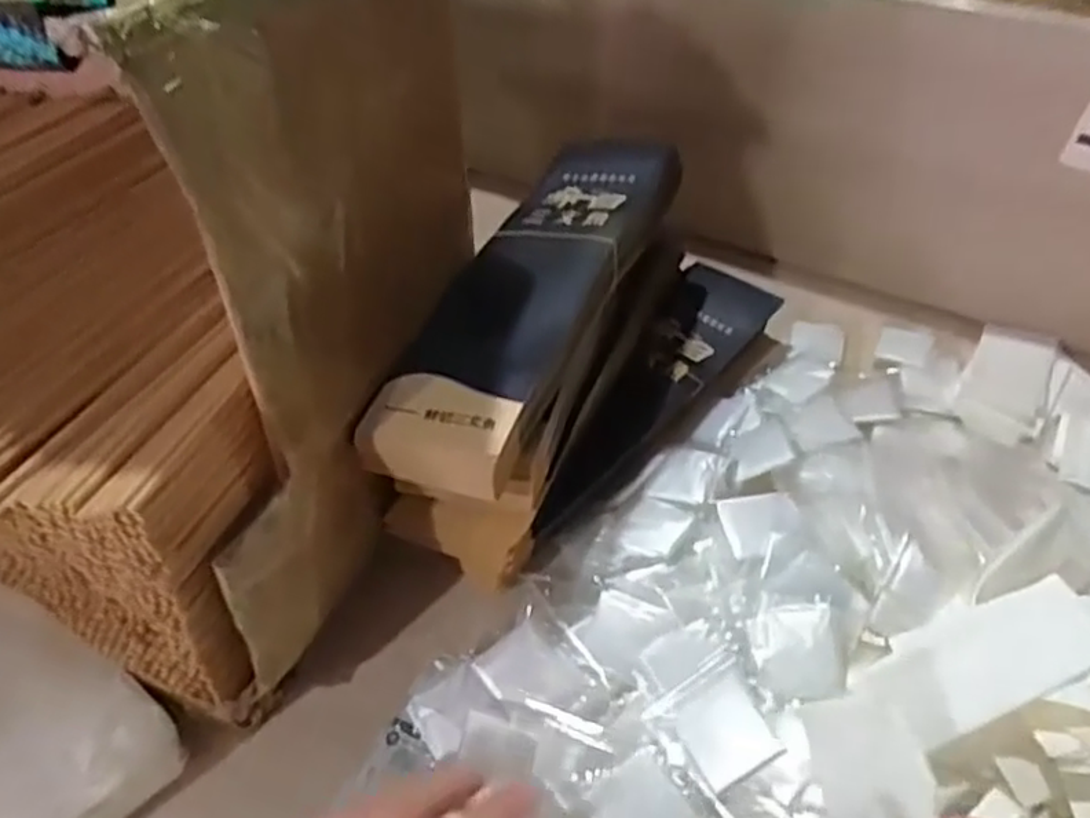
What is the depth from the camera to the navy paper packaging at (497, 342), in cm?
48.4
